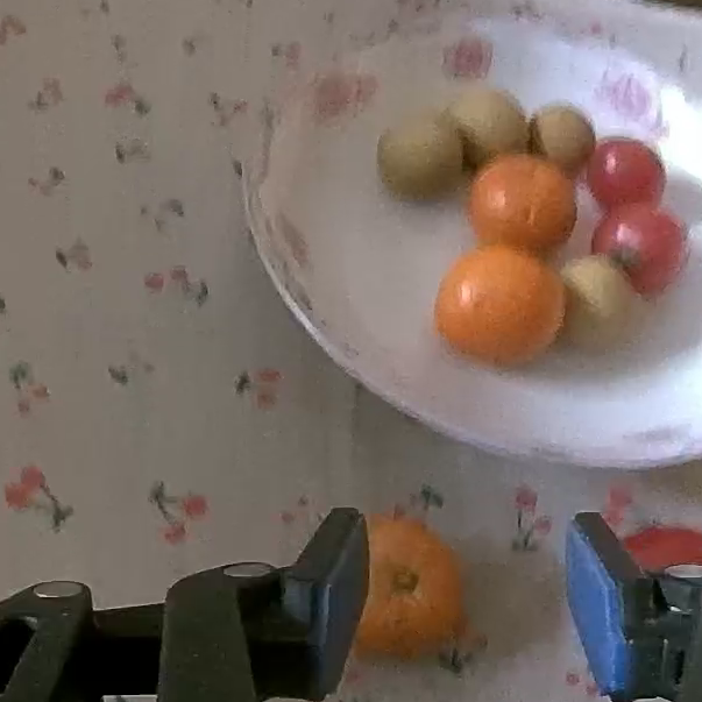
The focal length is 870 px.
Q: Copying the photo's arrangement of the red tomato at (639, 241) and the orange at (497, 298) onto a shelf, which side would the orange at (497, 298) occupy, left or right?
A: Left
Q: In a left-to-right scan of the image, is the red tomato at (639, 241) met before or after the midpoint?
A: After
